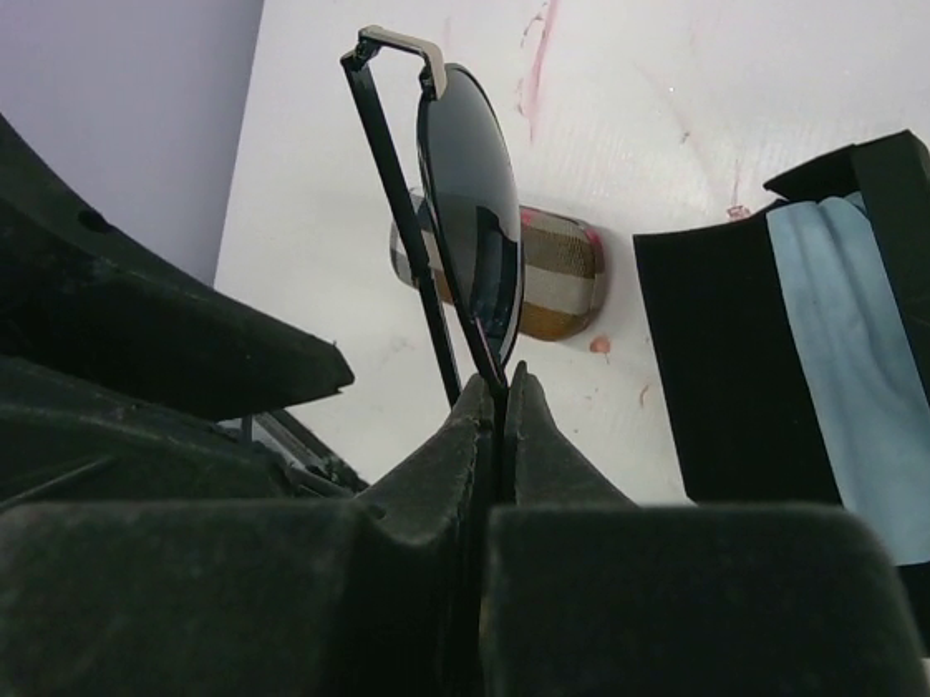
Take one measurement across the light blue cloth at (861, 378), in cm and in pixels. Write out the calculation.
Physical size ≈ 13.1 cm
Opposite edges: (804, 203), (921, 561)
Apparent size = √((921 − 804)² + (561 − 203)²) = 377 px
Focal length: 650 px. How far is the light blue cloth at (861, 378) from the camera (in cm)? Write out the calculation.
Distance from the camera = focal length × physical size ÷ apparent size = 650 × 13.1 ÷ 377 = 22.6 cm
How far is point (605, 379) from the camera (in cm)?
32.4
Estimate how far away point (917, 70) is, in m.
0.24
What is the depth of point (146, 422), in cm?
13.7
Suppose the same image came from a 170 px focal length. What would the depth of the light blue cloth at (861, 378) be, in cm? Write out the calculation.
Distance from the camera = focal length × physical size ÷ apparent size = 170 × 13.1 ÷ 377 = 5.9 cm
